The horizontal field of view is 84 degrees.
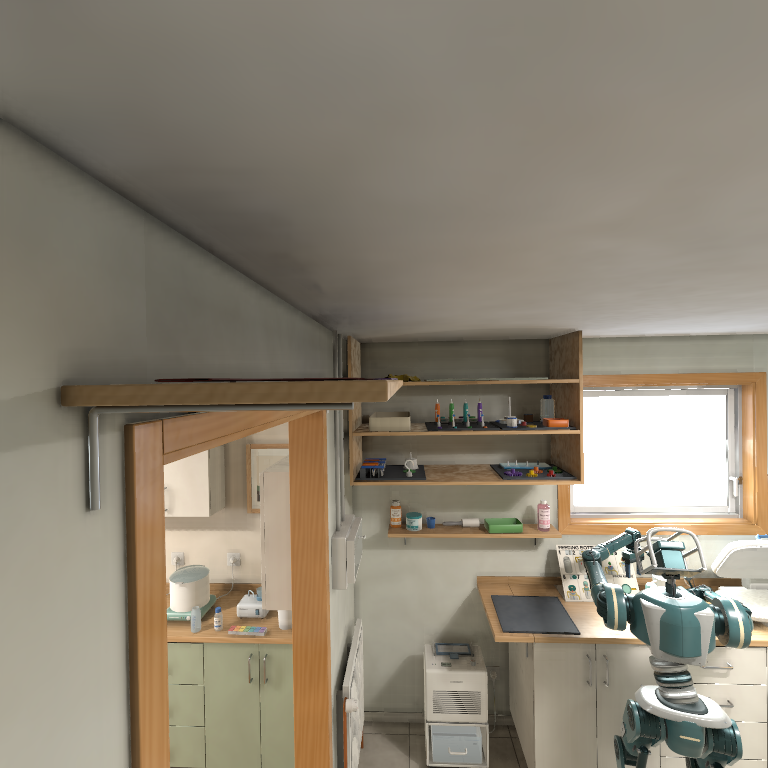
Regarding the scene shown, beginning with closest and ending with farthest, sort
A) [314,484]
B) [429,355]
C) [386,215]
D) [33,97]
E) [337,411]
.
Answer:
[33,97] → [386,215] → [314,484] → [337,411] → [429,355]

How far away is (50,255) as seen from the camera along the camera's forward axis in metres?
0.428

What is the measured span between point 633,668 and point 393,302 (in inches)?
85.11

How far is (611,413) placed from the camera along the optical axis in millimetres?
2692

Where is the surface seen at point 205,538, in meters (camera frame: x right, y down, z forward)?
(-1.151, 0.996, 2.722)

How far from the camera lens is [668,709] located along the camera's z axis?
160.9cm

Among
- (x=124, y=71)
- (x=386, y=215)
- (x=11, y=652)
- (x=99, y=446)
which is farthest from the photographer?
(x=386, y=215)

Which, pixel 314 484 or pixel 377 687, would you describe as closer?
pixel 314 484

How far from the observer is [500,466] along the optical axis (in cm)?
250.5

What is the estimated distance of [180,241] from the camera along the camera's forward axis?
67.7 cm

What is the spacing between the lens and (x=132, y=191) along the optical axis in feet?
1.724

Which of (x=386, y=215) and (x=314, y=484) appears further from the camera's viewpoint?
(x=314, y=484)

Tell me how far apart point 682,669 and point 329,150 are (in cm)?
219.7

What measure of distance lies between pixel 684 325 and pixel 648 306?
0.781 meters

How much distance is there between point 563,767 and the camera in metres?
2.083

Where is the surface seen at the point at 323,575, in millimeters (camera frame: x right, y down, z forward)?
(-248, 786, 1733)

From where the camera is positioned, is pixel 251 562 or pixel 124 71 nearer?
pixel 124 71

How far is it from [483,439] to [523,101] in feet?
7.807

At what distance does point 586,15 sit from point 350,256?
0.570 metres

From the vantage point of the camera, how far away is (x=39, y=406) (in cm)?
41.2

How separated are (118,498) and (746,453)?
3.275 metres

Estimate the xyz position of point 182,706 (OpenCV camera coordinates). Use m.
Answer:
(-1.069, 1.711, 2.239)

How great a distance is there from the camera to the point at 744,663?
2.031 metres
